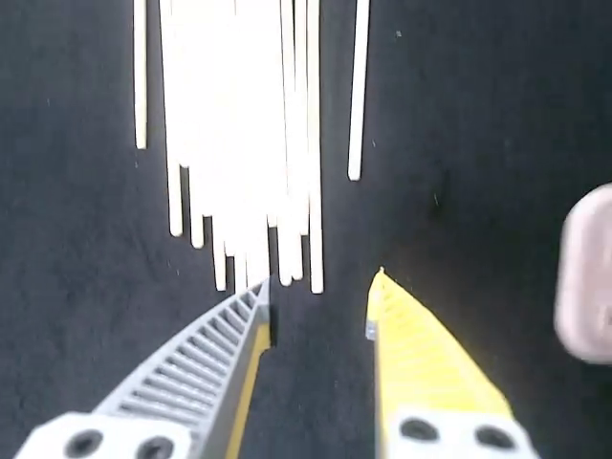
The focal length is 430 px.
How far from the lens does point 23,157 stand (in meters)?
0.242

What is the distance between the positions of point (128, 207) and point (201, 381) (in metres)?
0.163

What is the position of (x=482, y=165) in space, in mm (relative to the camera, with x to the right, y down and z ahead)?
(88, -28, 206)

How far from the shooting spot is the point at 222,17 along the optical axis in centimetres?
22.7

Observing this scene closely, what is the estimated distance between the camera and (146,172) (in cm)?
23.0

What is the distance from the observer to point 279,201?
21.8 cm

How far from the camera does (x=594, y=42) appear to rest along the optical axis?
20.1 centimetres

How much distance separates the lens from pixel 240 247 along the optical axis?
0.220 meters

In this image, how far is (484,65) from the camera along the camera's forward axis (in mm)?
208

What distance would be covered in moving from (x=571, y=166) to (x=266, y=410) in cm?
18.5

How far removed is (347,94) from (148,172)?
11.1 centimetres

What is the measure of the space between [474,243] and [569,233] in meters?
0.041

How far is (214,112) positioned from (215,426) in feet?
0.576

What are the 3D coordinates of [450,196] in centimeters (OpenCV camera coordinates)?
(7.4, -1.3, 20.7)

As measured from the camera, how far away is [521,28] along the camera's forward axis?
0.676ft

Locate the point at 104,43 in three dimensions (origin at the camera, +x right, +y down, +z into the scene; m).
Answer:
(-0.104, -0.098, 0.238)

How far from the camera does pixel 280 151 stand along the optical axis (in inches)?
8.63

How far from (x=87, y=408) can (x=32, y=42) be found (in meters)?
0.204
